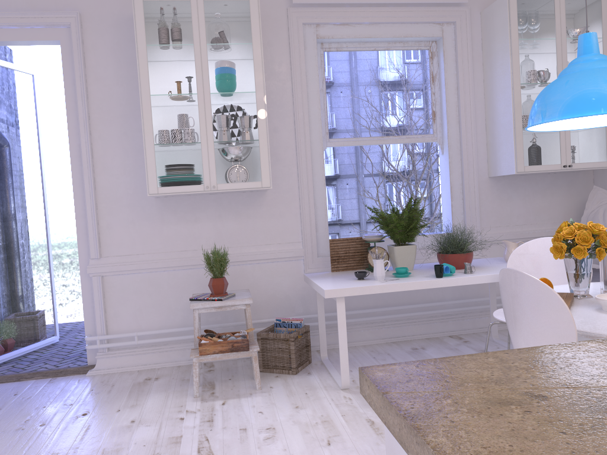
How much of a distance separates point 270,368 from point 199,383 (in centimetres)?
48

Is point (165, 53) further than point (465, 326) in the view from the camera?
No

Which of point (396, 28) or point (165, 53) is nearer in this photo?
point (165, 53)

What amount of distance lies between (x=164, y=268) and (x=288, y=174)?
1.15 meters

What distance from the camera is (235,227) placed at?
3.93 meters

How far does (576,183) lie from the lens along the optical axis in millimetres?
4373

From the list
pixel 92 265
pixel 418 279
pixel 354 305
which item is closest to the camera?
pixel 418 279

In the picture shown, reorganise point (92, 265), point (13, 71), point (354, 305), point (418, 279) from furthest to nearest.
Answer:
point (13, 71) → point (354, 305) → point (92, 265) → point (418, 279)

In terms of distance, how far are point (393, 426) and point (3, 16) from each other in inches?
157

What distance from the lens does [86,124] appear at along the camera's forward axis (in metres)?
3.71

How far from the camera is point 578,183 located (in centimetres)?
438

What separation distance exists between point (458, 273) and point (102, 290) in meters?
2.46

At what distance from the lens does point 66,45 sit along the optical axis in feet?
12.3

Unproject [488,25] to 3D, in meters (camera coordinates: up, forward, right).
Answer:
(1.57, 4.08, 1.44)

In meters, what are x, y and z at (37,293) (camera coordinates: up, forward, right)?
(-0.57, 4.52, -2.29)

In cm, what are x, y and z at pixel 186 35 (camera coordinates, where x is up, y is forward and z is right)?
(126, 344, -77)

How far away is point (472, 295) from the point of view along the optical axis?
426 cm

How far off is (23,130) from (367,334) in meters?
3.34

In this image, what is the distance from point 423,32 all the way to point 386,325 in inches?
91.8

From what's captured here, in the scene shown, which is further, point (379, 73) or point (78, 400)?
point (379, 73)

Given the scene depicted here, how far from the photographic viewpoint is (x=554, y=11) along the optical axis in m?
3.86

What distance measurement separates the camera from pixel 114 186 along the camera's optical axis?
3.78 meters

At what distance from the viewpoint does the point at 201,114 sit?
3.47 metres
